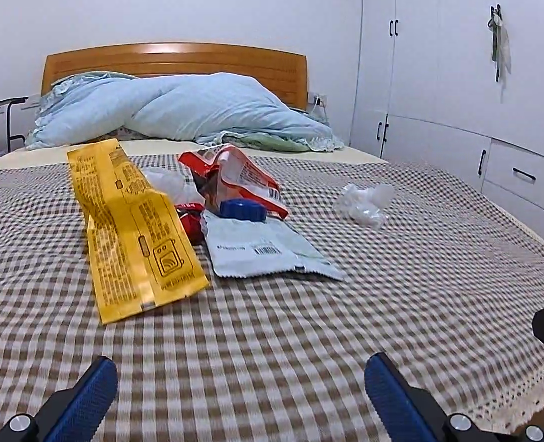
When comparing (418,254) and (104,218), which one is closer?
(104,218)

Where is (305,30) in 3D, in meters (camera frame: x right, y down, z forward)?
(0.276, -1.421, 1.970)

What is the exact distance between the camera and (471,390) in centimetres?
15.3

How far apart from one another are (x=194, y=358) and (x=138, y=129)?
1.347 meters

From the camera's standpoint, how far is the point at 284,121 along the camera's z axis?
117.5 centimetres

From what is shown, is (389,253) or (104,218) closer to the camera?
(104,218)

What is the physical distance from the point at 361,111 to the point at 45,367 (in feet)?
7.899

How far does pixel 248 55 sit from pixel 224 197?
187.2 cm

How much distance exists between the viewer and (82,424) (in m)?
0.064

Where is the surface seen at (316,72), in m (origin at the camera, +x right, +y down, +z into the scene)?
(0.348, -1.110, 2.102)

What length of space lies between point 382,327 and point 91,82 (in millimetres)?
1796

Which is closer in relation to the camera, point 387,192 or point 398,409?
point 398,409

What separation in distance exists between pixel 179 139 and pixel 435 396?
1239 mm

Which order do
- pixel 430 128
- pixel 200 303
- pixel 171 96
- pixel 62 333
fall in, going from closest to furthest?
pixel 62 333, pixel 200 303, pixel 171 96, pixel 430 128

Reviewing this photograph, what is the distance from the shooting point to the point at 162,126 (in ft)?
3.986

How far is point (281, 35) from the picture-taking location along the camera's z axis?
76.25 inches

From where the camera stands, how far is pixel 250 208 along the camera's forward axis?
335mm

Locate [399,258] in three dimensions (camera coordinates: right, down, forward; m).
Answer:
(0.158, 0.042, 0.358)

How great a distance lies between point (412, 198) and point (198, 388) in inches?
27.05

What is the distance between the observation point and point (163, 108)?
120.8cm

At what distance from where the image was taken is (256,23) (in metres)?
1.859

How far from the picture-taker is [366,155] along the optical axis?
133.9 centimetres

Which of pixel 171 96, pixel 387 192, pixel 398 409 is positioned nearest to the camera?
pixel 398 409
